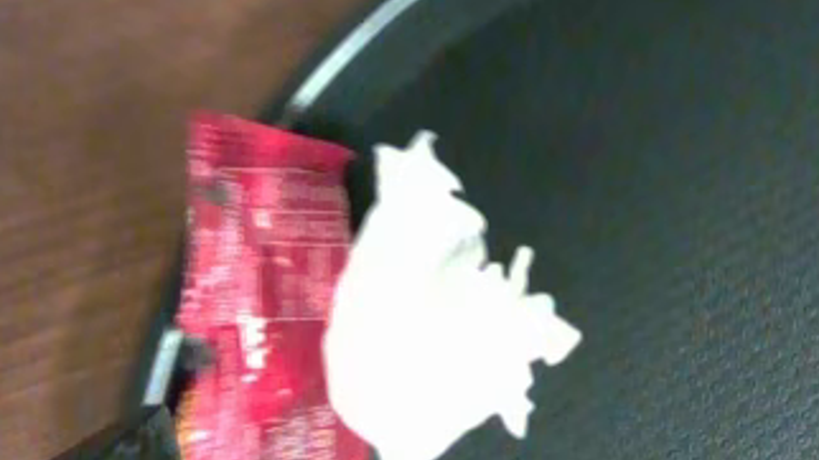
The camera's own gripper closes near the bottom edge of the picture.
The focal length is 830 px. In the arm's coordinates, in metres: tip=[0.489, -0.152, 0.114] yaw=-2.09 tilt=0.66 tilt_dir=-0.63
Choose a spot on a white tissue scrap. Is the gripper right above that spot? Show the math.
White tissue scrap: at (438, 336)
Going straight down, the gripper lands at: (487, 386)
Error right in the picture ≈ -0.011 m
Error up in the picture ≈ 0.011 m
Picture right, in the arm's axes = (cos(yaw), sin(yaw)) = (cos(-2.09), sin(-2.09)) = (-0.496, -0.868)
Picture up, in the arm's axes = (-sin(yaw), cos(yaw)) = (0.868, -0.496)
Move = error right × picture right + error up × picture up = -0.011 × (-0.496, -0.868) + 0.011 × (0.868, -0.496) = (0.015, 0.004) m
New position = tip + move = (0.489, -0.152) + (0.015, 0.004) = (0.504, -0.148) m
Length of the move = √(0.015² + 0.004²) = 0.016 m
Lined up (within 0.02 m)? 0.016 < 0.02, so yes
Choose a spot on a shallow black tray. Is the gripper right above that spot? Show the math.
Shallow black tray: at (784, 52)
Going straight down, the gripper lands at: (487, 386)
Error right in the picture ≈ 0.084 m
Error up in the picture ≈ 0.092 m
Picture right, in the arm's axes = (cos(yaw), sin(yaw)) = (cos(-2.09), sin(-2.09)) = (-0.496, -0.868)
Picture up, in the arm's axes = (-sin(yaw), cos(yaw)) = (0.868, -0.496)
Move = error right × picture right + error up × picture up = 0.084 × (-0.496, -0.868) + 0.092 × (0.868, -0.496) = (0.038, -0.119) m
New position = tip + move = (0.489, -0.152) + (0.038, -0.119) = (0.527, -0.271) m
Length of the move = √(0.038² + (-0.119)²) = 0.125 m
Lined up (within 0.02 m)? 0.125 ≥ 0.02, so no
